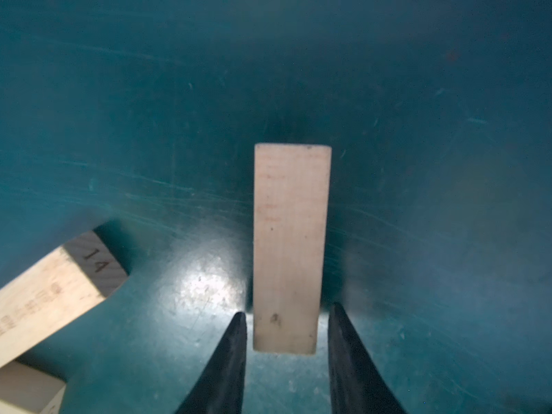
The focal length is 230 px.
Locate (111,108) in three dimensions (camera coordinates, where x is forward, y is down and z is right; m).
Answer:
(0.085, -0.035, -0.062)

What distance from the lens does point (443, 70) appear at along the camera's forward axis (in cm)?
7.7

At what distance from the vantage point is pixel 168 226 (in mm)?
96

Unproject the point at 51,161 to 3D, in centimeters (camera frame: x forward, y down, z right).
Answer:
(9.1, -1.7, -8.9)

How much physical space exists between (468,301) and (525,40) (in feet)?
0.305

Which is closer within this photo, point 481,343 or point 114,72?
point 114,72

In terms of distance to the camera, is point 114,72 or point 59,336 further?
point 59,336

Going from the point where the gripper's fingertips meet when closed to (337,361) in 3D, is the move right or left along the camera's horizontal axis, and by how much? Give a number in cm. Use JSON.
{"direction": "right", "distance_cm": 2.1}

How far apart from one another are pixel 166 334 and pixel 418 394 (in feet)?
0.392

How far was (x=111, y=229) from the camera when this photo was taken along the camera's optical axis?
98 mm

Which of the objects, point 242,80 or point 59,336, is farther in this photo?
point 59,336

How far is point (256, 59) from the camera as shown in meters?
0.078

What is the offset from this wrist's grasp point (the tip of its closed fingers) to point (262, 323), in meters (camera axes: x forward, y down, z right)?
(-0.008, -0.003, -0.004)

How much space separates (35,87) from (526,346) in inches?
8.75

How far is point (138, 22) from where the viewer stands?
0.076 metres

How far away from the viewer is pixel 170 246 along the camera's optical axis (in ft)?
0.323

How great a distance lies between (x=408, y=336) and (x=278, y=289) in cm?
6.6

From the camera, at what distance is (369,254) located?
9.6 centimetres

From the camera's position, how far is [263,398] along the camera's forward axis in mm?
118

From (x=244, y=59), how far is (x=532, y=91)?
0.101 metres

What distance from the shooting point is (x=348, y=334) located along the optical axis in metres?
0.080

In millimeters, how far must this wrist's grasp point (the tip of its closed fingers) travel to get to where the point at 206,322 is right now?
32

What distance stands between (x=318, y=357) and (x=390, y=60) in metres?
0.117

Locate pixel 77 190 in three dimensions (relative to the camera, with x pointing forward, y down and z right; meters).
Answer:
(0.094, -0.006, -0.081)

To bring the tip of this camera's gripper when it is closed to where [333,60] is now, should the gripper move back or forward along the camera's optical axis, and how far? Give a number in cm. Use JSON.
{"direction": "back", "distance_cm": 2.0}
